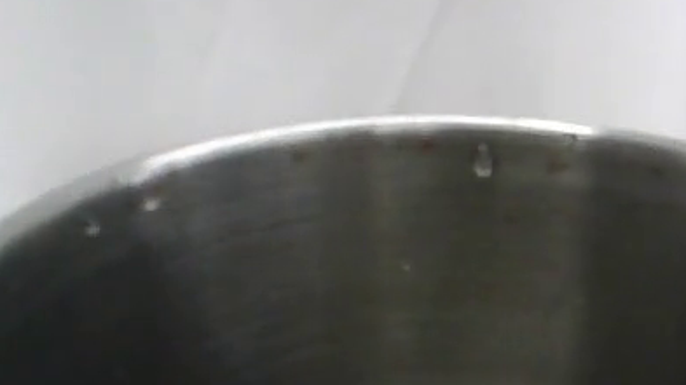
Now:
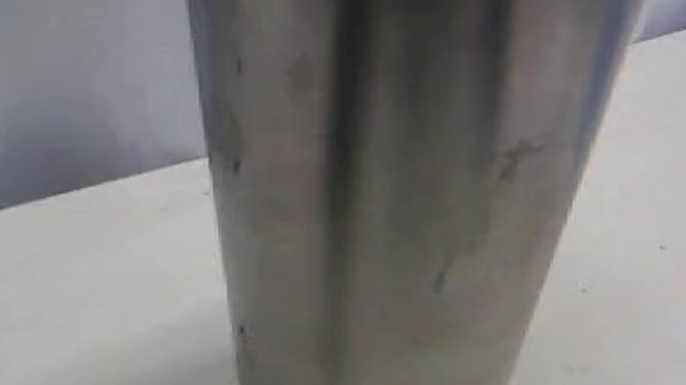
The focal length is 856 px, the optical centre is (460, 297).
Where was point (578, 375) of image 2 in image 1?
out of view
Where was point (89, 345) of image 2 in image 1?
out of view
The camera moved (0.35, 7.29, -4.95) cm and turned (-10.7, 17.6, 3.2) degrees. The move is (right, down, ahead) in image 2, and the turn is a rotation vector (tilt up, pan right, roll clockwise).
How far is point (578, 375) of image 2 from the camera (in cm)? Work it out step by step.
Match in image 1: out of view, so can't triangulate
Depth by eye: about 23.8 cm
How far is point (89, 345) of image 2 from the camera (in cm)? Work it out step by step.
Match in image 1: out of view, so can't triangulate
Depth by eye: about 22.5 cm
